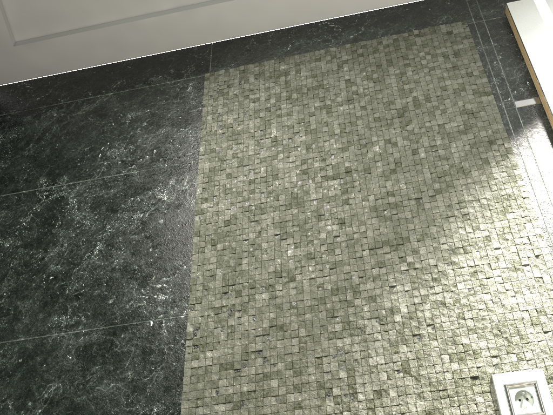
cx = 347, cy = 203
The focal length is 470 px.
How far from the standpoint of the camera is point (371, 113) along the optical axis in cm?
164

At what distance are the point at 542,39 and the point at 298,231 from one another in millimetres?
1066

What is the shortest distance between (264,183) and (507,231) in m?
0.78

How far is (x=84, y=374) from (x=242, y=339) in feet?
1.54

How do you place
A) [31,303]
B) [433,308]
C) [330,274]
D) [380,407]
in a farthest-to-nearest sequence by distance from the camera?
[31,303]
[330,274]
[433,308]
[380,407]

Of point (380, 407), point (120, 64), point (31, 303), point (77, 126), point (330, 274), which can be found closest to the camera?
point (380, 407)

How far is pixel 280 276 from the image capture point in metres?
1.39

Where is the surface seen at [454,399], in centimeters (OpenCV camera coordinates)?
(26, 48, 115)

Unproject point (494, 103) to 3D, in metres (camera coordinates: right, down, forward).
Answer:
(0.49, -0.34, 1.58)

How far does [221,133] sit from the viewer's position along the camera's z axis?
1.71m

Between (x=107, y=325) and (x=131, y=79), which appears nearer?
(x=107, y=325)

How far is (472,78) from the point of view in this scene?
165 centimetres

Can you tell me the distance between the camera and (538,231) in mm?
1330

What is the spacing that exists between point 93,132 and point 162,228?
592 mm

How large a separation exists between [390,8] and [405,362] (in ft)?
4.53

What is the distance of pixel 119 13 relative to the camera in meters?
1.86

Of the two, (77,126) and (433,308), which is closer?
(433,308)

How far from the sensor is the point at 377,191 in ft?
4.87

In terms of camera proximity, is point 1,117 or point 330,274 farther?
point 1,117

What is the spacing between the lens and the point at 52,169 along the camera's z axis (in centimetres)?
177

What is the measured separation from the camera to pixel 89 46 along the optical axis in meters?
1.95

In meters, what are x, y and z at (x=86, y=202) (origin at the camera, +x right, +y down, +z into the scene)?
(-0.92, -0.01, 1.66)

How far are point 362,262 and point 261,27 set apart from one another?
1.13 meters
